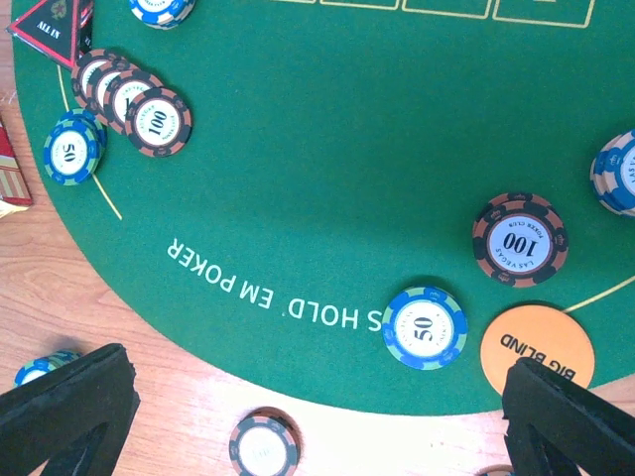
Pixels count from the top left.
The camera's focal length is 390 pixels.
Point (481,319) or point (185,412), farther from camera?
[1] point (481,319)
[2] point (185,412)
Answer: 2
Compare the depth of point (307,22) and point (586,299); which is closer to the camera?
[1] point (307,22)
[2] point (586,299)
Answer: 2
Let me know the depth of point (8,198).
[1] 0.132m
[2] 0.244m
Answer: 2
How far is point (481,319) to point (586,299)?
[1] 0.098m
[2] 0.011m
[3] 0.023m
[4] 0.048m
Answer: 4
